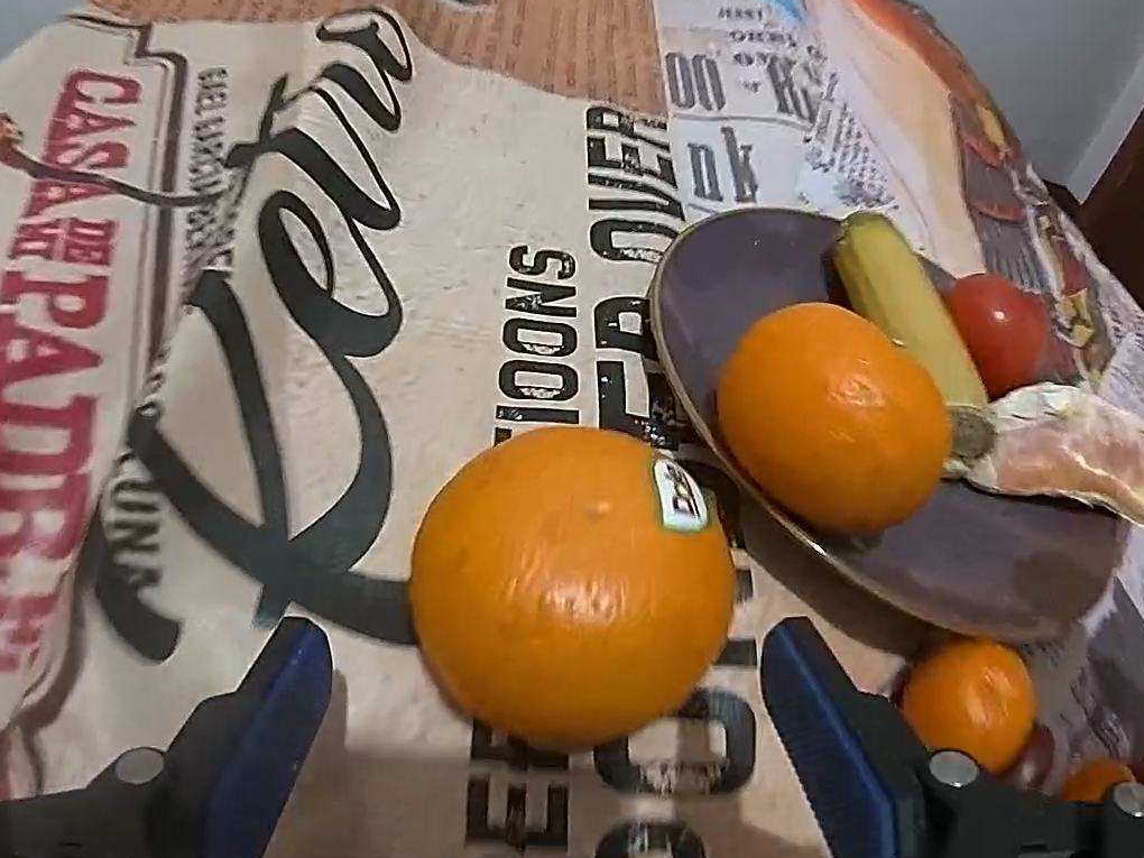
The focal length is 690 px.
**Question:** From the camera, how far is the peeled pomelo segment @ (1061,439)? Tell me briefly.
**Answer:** From the viewpoint of this photo, the peeled pomelo segment @ (1061,439) is 0.195 m away.

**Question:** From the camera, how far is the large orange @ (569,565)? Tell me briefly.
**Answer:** From the viewpoint of this photo, the large orange @ (569,565) is 0.119 m away.

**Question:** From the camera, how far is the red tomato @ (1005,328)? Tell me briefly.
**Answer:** From the viewpoint of this photo, the red tomato @ (1005,328) is 0.211 m away.

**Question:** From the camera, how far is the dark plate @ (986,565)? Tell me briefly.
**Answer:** From the viewpoint of this photo, the dark plate @ (986,565) is 0.179 m away.

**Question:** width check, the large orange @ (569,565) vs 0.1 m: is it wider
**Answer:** no

